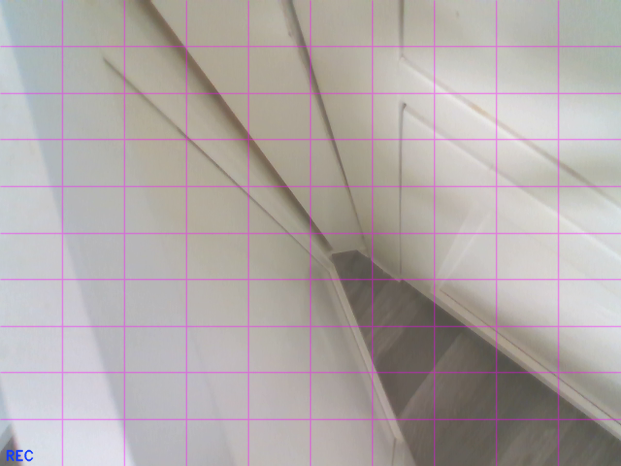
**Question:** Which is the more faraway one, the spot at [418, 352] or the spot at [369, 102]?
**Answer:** the spot at [418, 352]

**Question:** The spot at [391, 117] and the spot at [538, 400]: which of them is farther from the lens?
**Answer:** the spot at [538, 400]

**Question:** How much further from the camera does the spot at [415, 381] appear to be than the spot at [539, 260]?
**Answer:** around 542 mm

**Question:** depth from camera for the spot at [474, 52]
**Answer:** around 179 mm

